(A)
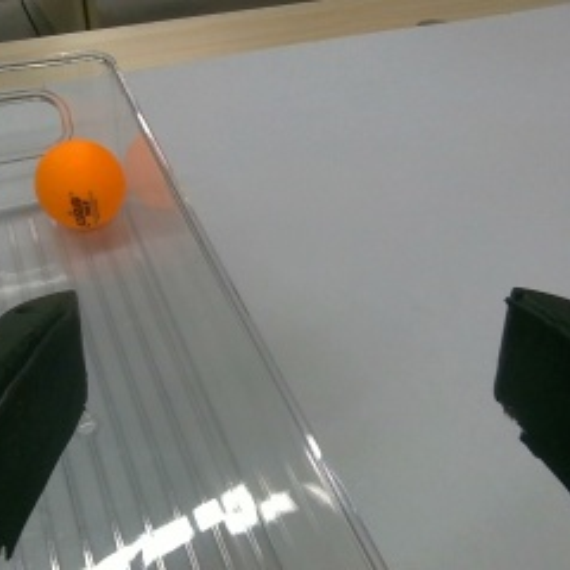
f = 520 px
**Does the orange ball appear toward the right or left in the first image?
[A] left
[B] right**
A

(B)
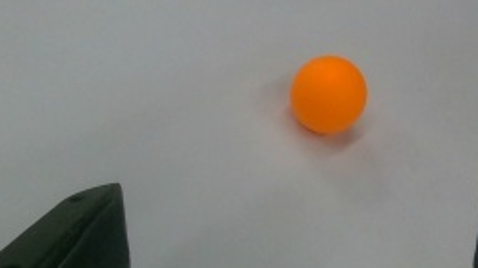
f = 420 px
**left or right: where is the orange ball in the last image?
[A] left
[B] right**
B

